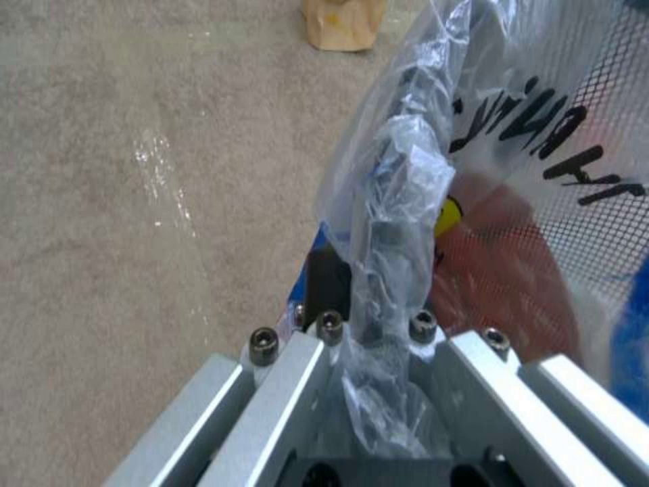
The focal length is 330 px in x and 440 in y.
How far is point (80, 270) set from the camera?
1.192 feet

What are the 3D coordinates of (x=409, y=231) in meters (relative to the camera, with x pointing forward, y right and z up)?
(0.098, 0.025, 0.003)

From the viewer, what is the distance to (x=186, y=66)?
49.9 centimetres

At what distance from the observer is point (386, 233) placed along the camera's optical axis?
9.8cm

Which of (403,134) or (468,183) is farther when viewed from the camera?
(468,183)

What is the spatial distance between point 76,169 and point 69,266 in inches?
3.75

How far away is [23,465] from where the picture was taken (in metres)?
0.299

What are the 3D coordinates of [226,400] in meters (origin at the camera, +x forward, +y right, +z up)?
(0.078, -0.024, -0.028)

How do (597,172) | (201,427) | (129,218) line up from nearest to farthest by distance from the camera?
(201,427)
(597,172)
(129,218)

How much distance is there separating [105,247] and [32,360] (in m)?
0.106

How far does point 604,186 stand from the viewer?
0.169 metres

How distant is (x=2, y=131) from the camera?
38.0 cm

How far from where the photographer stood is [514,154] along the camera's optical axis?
0.174 m

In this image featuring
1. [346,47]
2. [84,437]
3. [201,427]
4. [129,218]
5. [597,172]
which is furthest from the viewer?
[346,47]

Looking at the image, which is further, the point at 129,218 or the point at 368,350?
the point at 129,218

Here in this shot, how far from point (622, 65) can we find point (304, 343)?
6.33 inches

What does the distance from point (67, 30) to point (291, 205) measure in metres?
0.354

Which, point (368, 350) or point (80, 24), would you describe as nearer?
point (368, 350)

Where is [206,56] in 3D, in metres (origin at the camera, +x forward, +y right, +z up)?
(0.519, -0.188, 0.222)

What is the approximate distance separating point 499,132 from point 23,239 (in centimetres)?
45.6

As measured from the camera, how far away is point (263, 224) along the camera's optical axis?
46.2 centimetres

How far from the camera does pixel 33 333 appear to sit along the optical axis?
33.1 cm

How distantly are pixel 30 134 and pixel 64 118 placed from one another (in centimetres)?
3.7
